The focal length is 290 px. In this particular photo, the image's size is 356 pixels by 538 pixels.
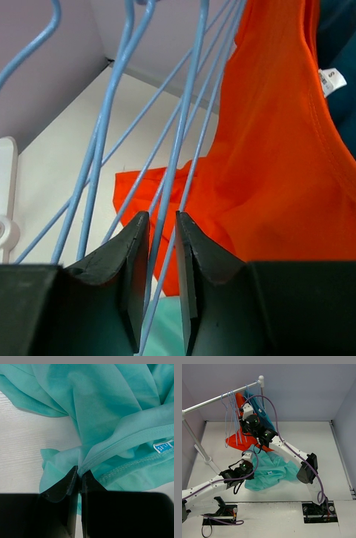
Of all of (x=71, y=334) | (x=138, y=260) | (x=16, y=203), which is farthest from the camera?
(x=16, y=203)

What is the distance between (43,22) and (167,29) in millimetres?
221

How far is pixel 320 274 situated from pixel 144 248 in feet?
0.303

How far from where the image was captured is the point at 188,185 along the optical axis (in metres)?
0.462

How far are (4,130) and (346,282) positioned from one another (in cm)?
61.4

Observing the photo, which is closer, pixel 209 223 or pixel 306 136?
pixel 306 136

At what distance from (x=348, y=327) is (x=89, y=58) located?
0.705 metres

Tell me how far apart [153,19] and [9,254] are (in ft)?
1.533

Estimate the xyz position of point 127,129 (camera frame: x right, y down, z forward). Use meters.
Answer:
(-0.099, -0.095, 0.566)

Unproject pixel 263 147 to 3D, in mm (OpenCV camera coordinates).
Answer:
(78, -28, 273)

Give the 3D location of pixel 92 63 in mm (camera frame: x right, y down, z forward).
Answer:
(-195, -263, 657)

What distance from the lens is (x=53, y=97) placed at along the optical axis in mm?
595

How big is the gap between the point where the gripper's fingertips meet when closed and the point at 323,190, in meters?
0.085

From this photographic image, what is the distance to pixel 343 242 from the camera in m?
0.142

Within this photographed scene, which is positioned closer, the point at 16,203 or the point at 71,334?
the point at 71,334

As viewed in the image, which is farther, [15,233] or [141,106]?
[141,106]

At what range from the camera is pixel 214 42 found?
475 millimetres

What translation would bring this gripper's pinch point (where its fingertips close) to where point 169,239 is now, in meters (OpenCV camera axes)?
(-0.005, 0.072, 0.293)

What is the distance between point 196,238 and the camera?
0.342ft

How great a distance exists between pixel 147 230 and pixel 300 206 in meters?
0.096

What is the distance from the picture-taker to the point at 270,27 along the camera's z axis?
0.878 ft

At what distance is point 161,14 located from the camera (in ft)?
1.617

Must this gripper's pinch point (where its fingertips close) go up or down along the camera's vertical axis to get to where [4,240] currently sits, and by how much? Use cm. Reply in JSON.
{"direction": "down", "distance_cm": 7.6}

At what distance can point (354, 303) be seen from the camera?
0.032m

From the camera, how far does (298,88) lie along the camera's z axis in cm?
20.0

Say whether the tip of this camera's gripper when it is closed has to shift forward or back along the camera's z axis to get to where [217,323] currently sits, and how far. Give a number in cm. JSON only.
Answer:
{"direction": "back", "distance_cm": 9.8}

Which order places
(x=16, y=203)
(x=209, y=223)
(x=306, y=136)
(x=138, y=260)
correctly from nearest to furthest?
(x=138, y=260)
(x=306, y=136)
(x=209, y=223)
(x=16, y=203)
